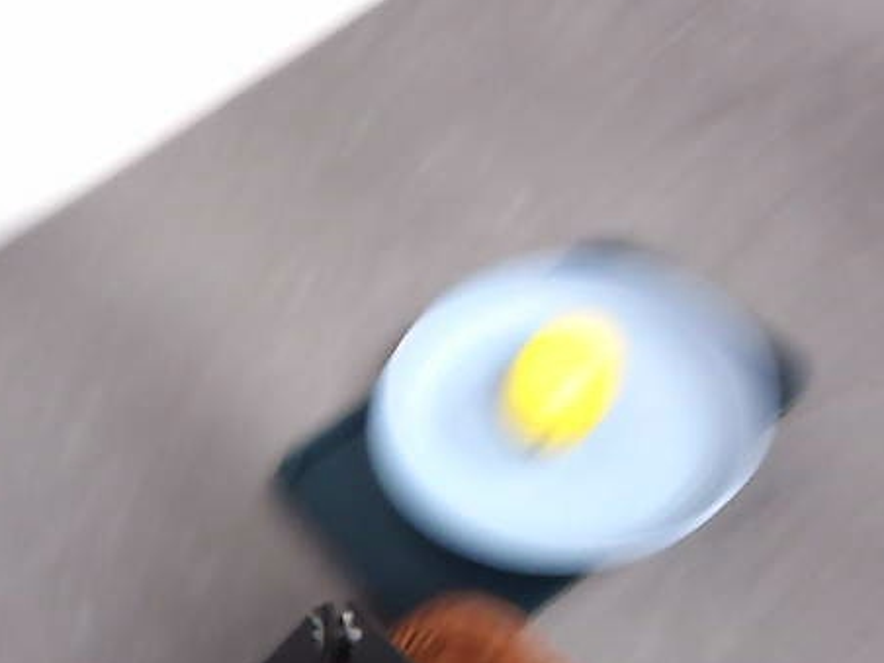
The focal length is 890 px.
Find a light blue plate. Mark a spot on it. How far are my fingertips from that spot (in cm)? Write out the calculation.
Where the fingertips would meet: at (335, 634), depth ≈ 13.3 cm
Light blue plate: at (683, 435), depth ≈ 48.3 cm
Forward = object depth − fingertip depth = 48.3 − 13.3 = 35.0 cm
Right of the fingertips ≈ 18.9 cm
Down from the fingertips ≈ -3.8 cm
Straight-line distance = √(forward² + right² + down²) = √(35.0² + 18.9² + (-3.8)²) = 40.0 cm
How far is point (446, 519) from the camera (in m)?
0.48
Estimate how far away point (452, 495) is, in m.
0.49
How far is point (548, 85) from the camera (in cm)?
67.5
